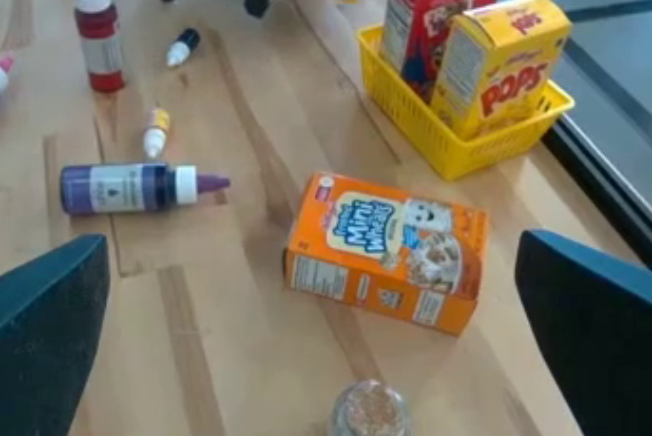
Checking the yellow basket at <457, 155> against the red-capped bottle at <94, 2>, the one nearer my gripper is the yellow basket.
Laterally, the cereal box at <384, 248> lies away from the gripper tips by 62 millimeters right.
Along the gripper's pointing direction, the cereal box at <384, 248> lies ahead of the fingertips by 250 millimeters.
